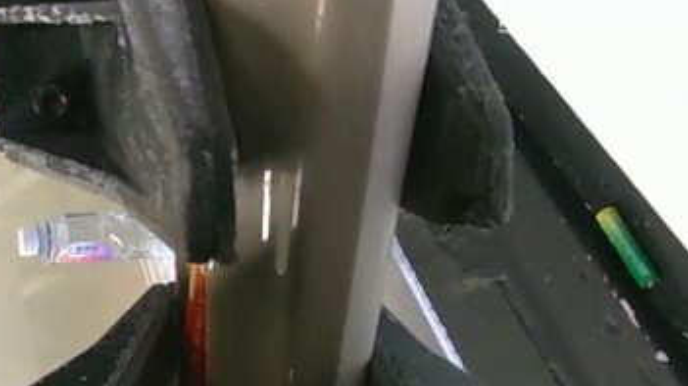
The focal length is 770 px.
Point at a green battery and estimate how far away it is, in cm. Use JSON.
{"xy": [608, 218], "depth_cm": 38.0}
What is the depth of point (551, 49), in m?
0.406
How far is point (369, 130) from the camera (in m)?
0.079
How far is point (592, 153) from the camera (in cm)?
39.0
